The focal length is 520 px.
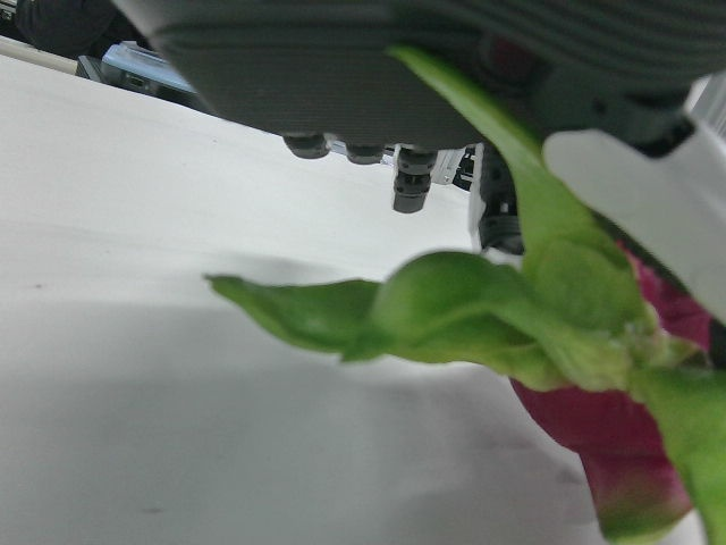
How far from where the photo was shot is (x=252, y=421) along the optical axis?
6.56 inches

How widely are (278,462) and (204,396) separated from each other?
0.034 meters

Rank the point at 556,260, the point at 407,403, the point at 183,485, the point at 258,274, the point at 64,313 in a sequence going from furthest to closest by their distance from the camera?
the point at 258,274
the point at 407,403
the point at 64,313
the point at 183,485
the point at 556,260

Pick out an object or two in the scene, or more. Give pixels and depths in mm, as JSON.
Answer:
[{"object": "fruit", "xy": [589, 430], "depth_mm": 144}]

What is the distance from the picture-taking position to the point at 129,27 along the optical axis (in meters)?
1.114

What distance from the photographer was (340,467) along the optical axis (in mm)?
163

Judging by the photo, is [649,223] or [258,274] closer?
[649,223]

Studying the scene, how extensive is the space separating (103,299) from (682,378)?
0.186 meters

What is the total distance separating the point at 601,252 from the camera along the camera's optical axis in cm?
10.1

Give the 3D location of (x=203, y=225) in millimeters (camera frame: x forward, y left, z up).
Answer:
(300, 92, 26)

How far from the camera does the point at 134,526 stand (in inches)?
4.73

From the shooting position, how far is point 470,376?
0.253 metres

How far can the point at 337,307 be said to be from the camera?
12.8 cm

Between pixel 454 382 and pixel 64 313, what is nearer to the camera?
pixel 64 313

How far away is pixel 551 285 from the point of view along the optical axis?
11.0 cm

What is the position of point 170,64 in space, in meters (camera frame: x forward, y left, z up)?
(0.087, 0.032, 0.034)

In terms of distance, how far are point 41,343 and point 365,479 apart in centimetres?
10.9

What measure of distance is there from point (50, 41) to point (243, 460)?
1153 mm
